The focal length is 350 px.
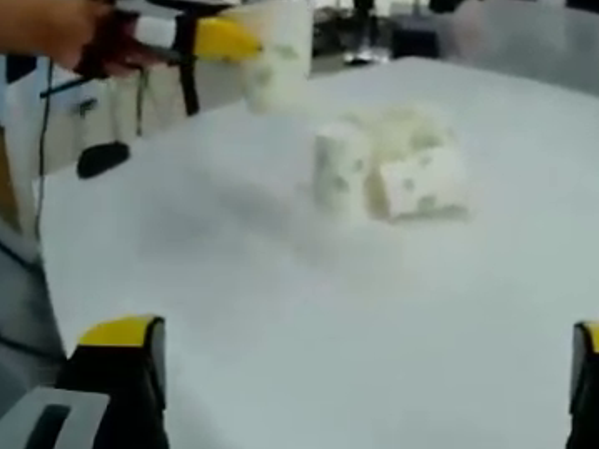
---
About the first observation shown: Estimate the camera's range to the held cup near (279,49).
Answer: 9.2 in
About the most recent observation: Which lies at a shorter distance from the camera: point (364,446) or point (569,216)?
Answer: Point (364,446)
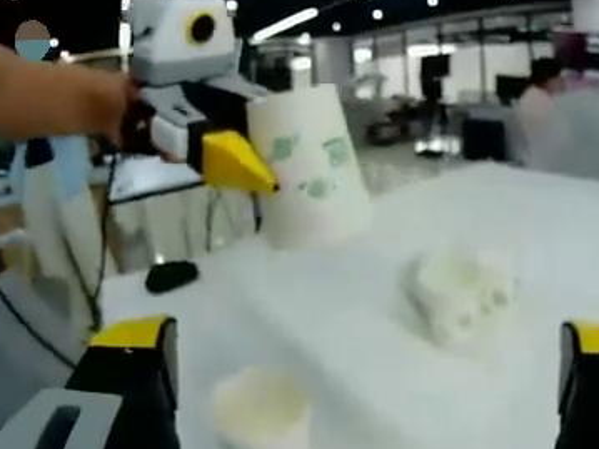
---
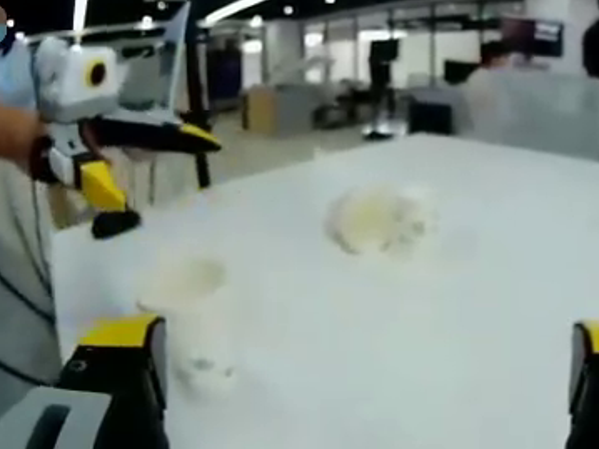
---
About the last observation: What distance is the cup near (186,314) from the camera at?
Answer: 8.6 in
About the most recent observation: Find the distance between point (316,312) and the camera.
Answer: 14.1 in
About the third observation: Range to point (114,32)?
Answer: 197.0 in
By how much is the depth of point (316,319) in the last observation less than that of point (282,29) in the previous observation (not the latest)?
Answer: 201.8 in
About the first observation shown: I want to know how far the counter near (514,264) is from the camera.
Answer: 10.6 in
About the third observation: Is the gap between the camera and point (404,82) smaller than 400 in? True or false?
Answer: True
